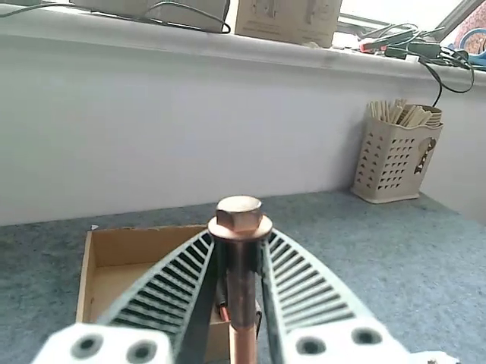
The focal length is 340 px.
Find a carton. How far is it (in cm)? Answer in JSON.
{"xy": [285, 18], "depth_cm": 49.0}
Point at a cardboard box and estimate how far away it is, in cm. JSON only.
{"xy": [115, 243], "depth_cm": 38.4}
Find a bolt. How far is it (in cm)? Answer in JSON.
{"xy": [241, 220], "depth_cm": 11.3}
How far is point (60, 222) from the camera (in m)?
0.466
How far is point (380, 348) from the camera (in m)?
0.072
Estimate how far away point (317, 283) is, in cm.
9.4
